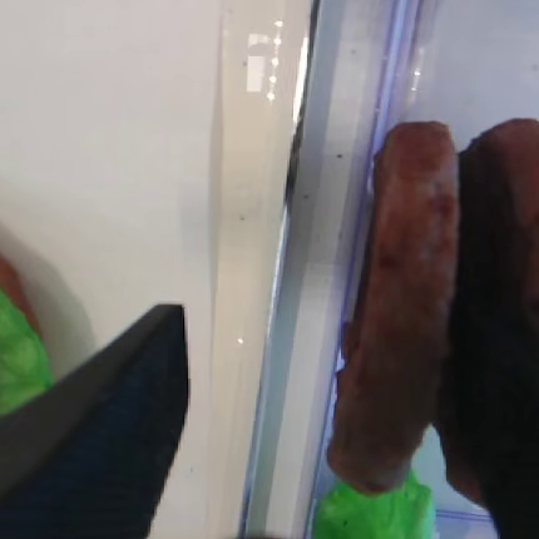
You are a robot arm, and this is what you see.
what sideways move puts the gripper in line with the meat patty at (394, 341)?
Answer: 1.3 centimetres to the right
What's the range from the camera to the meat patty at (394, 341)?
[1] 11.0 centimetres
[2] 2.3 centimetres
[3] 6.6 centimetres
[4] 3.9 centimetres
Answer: 1
